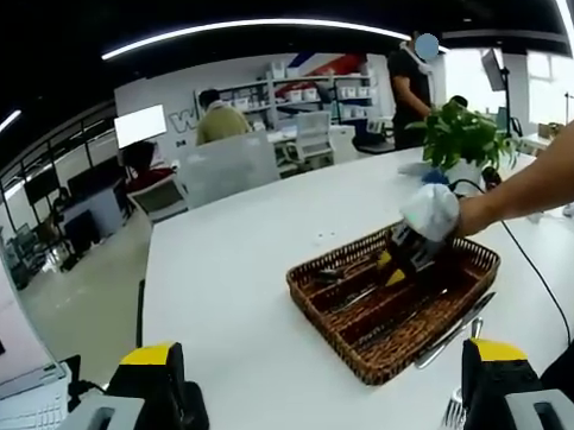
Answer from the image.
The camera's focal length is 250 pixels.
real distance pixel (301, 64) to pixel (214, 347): 582.2 centimeters
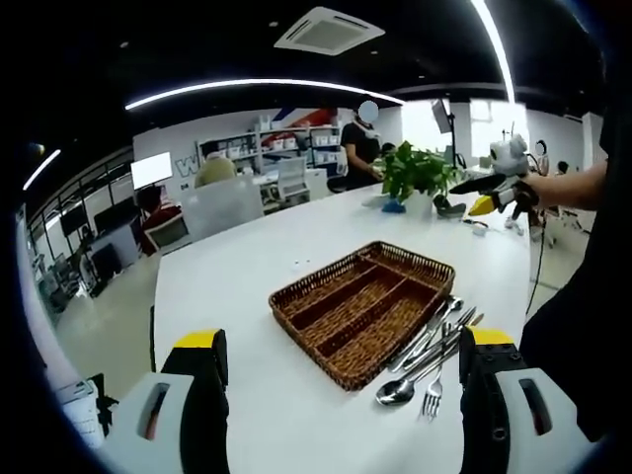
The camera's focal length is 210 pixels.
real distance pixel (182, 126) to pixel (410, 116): 576.6 centimeters
